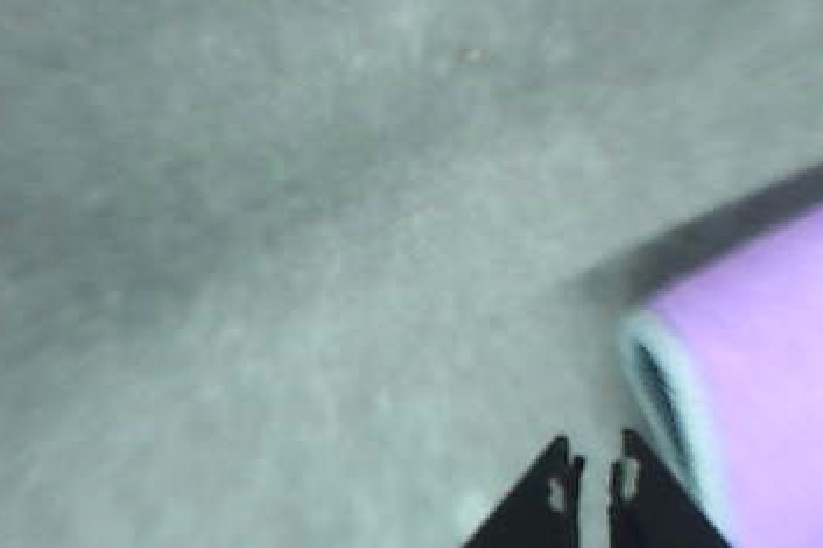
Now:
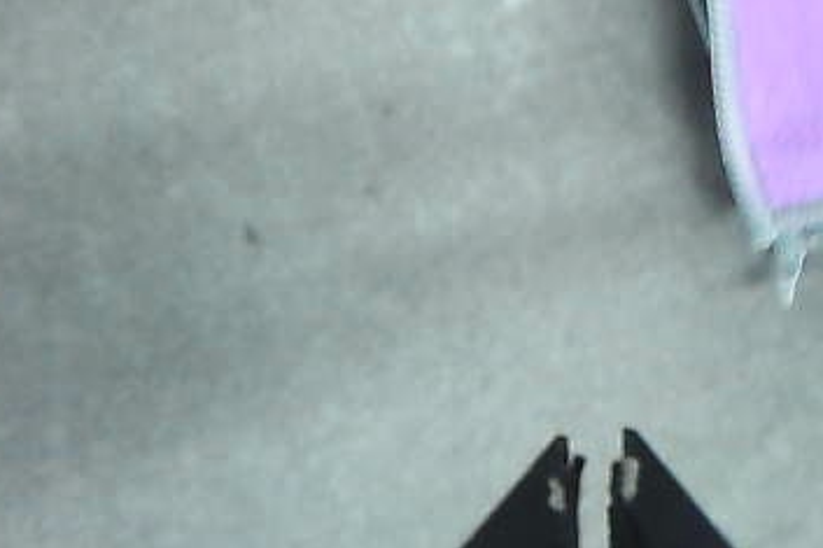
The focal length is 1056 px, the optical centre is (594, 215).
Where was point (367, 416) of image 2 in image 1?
out of view
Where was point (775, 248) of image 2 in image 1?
out of view
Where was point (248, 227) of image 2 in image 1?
out of view
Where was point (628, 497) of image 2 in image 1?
on the gripper
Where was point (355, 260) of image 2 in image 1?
out of view
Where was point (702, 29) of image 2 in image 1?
hidden
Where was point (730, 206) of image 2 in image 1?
out of view
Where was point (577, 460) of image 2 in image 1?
on the gripper
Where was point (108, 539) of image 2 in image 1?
out of view
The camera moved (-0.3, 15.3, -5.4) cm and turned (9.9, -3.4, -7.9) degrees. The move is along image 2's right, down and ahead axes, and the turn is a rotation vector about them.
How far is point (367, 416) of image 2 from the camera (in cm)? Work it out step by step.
In image 1: out of view, so can't triangulate
Depth by eye ≈ 24.4 cm
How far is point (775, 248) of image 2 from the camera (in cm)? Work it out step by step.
In image 1: out of view, so can't triangulate
Depth by eye ≈ 26.1 cm
